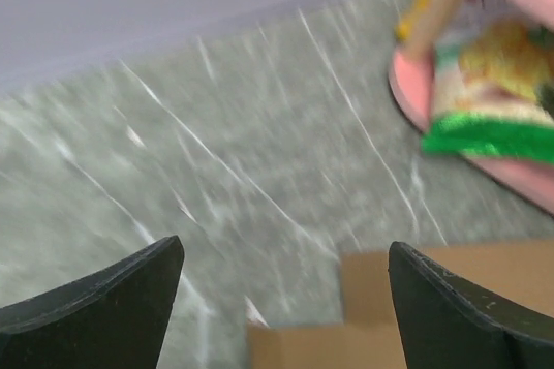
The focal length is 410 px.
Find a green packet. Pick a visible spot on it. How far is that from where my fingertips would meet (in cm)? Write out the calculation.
Where the fingertips would meet: pixel (283, 249), depth ~ 14.9 cm
Green packet: pixel (501, 102), depth ~ 40.6 cm
Ahead = object depth - fingertip depth = 40.6 - 14.9 = 25.7 cm
Right of the fingertips ~ 21.1 cm
Down from the fingertips ~ -11.7 cm
Straight-line distance = sqrt(ahead**2 + right**2 + down**2) = sqrt(25.7**2 + 21.1**2 + (-11.7)**2) = 35.3 cm
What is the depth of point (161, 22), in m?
0.428
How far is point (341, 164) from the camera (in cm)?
43.0
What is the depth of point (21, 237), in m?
0.309
